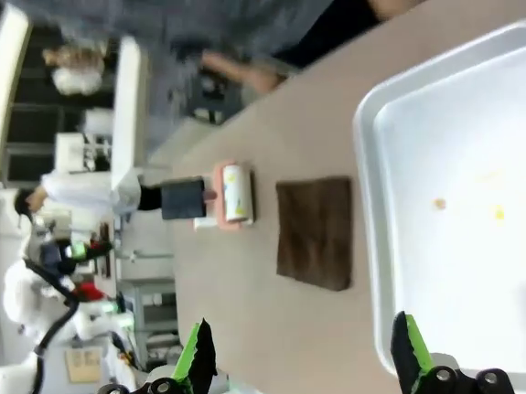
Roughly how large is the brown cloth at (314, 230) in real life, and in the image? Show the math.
Physical size: about 15.5 cm
Opposite edges: (314, 180), (315, 284)
Size in pixels = sqrt((315 - 314)^2 + (284 - 180)^2) = 104 px
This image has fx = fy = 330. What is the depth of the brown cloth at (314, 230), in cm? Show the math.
Distance = focal length * physical size / size in pixels = 330 * 15.5 / 104 = 49.2 cm
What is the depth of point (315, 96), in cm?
48.9
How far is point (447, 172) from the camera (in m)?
0.309
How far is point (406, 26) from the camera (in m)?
0.332
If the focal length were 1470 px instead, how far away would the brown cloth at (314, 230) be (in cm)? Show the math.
Distance = focal length * physical size / size in pixels = 1470 * 15.5 / 104 = 219.1 cm
